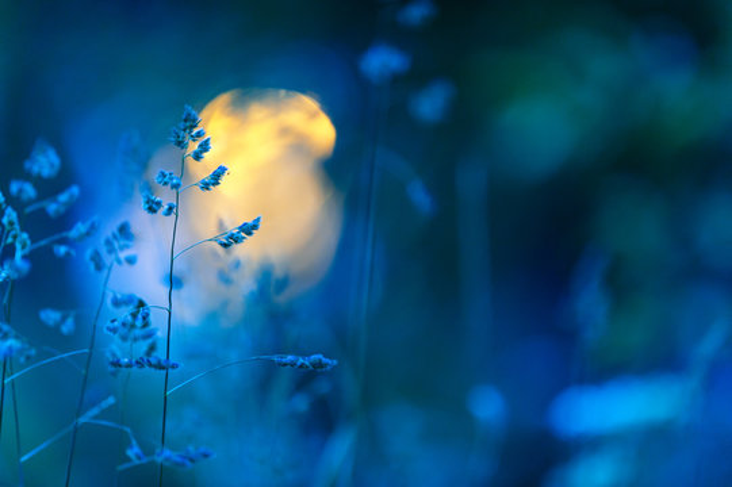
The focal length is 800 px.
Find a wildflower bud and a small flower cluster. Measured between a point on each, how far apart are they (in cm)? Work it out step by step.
Wildflower bud: at (306, 361), depth: about 29.6 cm
Small flower cluster: at (134, 334), depth: about 32.3 cm
Difference across the image: about 7.2 cm
Depth difference = 32.3 - 29.6 = 2.7 cm
Distance = sqrt(difference across the image^2 + depth difference^2) = sqrt(7.2^2 + 2.7^2) = 7.7 cm
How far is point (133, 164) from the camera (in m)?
0.38
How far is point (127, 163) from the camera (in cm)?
38.0
